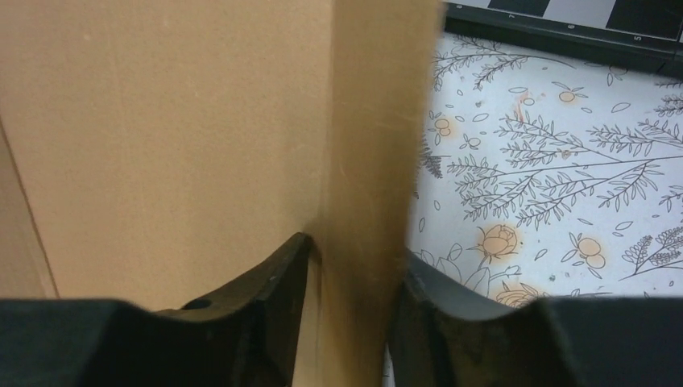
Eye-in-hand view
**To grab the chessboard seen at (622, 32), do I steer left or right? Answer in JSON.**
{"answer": "right"}

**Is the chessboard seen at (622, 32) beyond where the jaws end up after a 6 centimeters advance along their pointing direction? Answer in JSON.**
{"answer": true}

